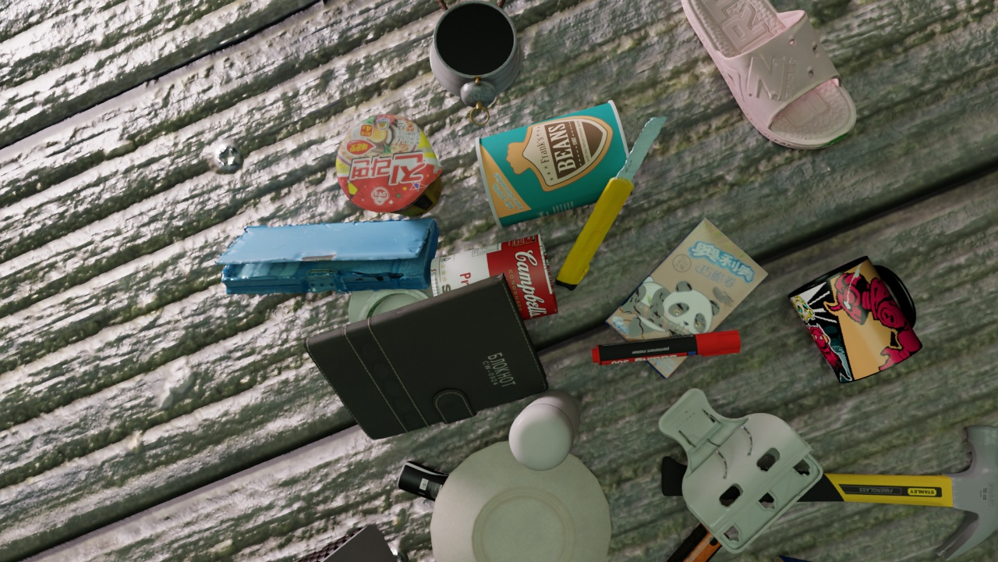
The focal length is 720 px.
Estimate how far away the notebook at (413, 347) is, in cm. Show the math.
Edge pixels: (336, 393), (527, 331)
True span across the line of sight ≈ 20.7 cm
Span in the image = √((527 - 336)² + (393 - 331)²) = 201 px
Distance from the camera = focal length · true span / span in the image = 720 · 20.7 / 201 = 74.1 cm
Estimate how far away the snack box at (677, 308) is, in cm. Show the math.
Edge pixels: (751, 257), (648, 363)
True span across the line of sight ≈ 15.4 cm
Span in the image = √((751 - 648)² + (363 - 257)²) = 148 px
Distance from the camera = focal length · true span / span in the image = 720 · 15.4 / 148 = 74.9 cm
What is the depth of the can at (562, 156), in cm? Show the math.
Edge pixels: (483, 185), (627, 144)
True span across the line of sight ≈ 15.6 cm
Span in the image = √((627 - 483)² + (185 - 144)²) = 150 px
Distance from the camera = focal length · true span / span in the image = 720 · 15.6 / 150 = 74.9 cm
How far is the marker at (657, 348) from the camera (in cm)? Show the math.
Edge pixels: (591, 355), (740, 341)
True span across the line of sight ≈ 15.0 cm
Span in the image = √((740 - 591)² + (355 - 341)²) = 150 px
Distance from the camera = focal length · true span / span in the image = 720 · 15.0 / 150 = 72.0 cm
